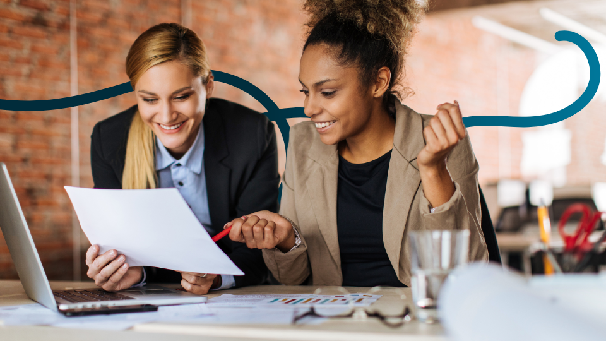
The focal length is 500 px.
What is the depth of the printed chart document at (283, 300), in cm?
88.8
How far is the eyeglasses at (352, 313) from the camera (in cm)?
74.4
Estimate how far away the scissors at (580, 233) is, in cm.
143.8
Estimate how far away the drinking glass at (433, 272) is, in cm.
68.7
